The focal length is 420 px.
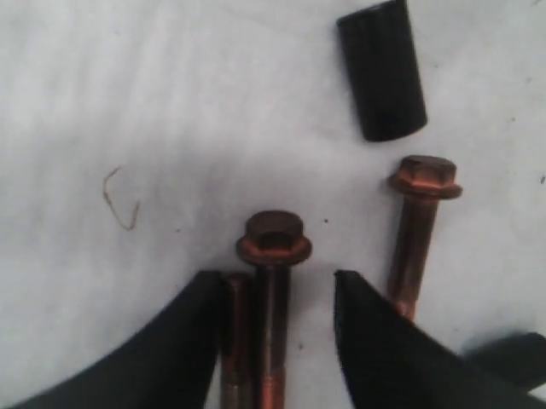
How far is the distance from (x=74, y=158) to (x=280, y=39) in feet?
0.205

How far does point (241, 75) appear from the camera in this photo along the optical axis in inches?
4.53

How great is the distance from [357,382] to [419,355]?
26 millimetres

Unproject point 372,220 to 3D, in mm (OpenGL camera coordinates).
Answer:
(32, -11, -138)

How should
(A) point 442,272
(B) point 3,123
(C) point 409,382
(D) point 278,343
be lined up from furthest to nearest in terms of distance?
1. (A) point 442,272
2. (D) point 278,343
3. (B) point 3,123
4. (C) point 409,382

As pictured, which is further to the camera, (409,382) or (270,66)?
(270,66)

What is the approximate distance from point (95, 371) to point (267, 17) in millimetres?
92

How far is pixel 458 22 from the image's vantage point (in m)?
0.132

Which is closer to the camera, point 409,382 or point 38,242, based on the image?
point 409,382

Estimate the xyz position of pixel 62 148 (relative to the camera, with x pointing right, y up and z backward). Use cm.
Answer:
(-5.3, 0.9, -10.6)

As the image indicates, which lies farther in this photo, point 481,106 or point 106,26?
point 481,106

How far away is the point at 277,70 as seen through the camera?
118mm

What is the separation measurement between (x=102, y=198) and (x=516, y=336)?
0.163 m

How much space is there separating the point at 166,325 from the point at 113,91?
59 mm

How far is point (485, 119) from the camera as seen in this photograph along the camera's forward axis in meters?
0.143

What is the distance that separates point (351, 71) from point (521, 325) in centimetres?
12.9

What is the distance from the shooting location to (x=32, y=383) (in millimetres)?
115

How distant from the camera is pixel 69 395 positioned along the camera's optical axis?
0.062 m

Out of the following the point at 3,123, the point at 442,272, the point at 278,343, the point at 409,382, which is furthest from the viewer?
the point at 442,272

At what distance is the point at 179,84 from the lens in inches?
4.36

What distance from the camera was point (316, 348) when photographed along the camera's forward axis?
0.142m

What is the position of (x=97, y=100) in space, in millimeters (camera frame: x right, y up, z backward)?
(-44, 21, -106)

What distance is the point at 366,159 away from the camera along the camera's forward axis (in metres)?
0.132
